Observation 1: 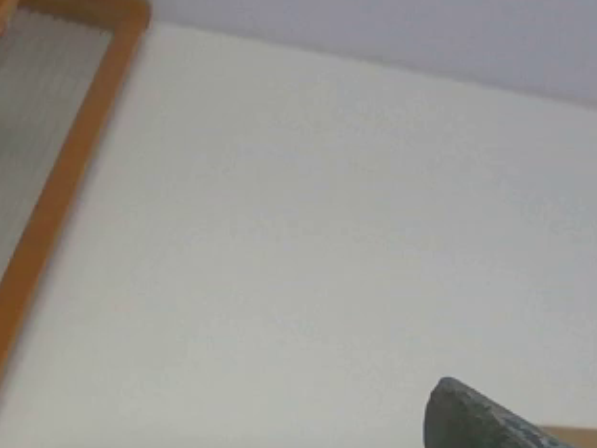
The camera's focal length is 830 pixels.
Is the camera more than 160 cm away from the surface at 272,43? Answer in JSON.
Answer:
{"answer": false}
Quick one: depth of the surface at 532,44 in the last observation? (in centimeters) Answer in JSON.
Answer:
{"answer_cm": 75.8}
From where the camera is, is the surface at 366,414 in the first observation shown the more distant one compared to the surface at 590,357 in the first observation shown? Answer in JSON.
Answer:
{"answer": false}
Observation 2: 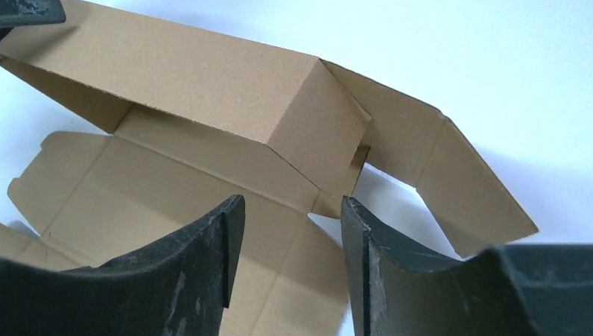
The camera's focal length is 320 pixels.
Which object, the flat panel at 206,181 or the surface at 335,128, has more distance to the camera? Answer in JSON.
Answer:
{"answer": "flat panel at 206,181"}
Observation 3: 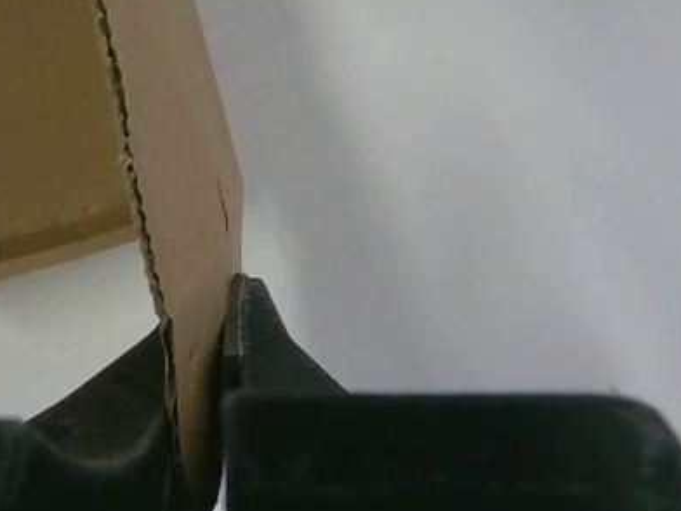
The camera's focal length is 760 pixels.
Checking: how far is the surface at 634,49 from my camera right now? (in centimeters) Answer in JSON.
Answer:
{"answer_cm": 32.7}
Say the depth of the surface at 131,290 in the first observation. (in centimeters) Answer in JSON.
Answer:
{"answer_cm": 52.4}
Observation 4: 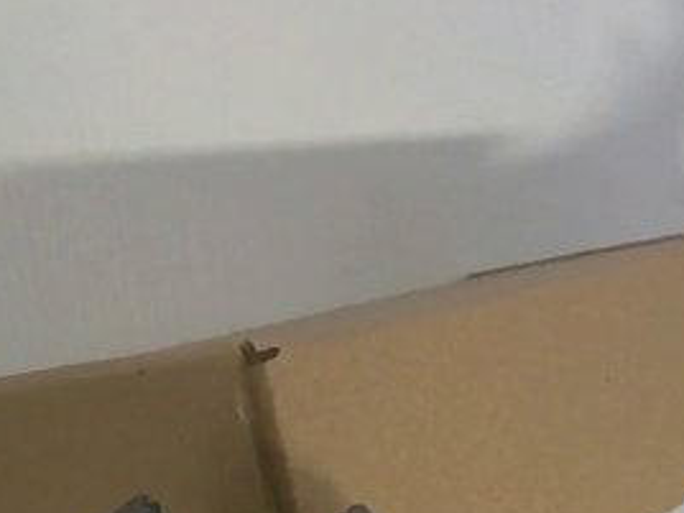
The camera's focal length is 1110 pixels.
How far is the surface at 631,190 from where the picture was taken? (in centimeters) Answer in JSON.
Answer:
{"answer_cm": 41.4}
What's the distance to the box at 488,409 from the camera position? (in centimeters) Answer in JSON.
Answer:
{"answer_cm": 17.5}
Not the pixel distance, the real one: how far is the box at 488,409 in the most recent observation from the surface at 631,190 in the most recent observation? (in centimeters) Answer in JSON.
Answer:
{"answer_cm": 25.7}
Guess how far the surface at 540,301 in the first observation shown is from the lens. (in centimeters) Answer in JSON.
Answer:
{"answer_cm": 60.9}
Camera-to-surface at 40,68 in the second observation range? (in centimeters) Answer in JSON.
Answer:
{"answer_cm": 16.6}
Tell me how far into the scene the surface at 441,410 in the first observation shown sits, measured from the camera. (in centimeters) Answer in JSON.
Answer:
{"answer_cm": 13.9}
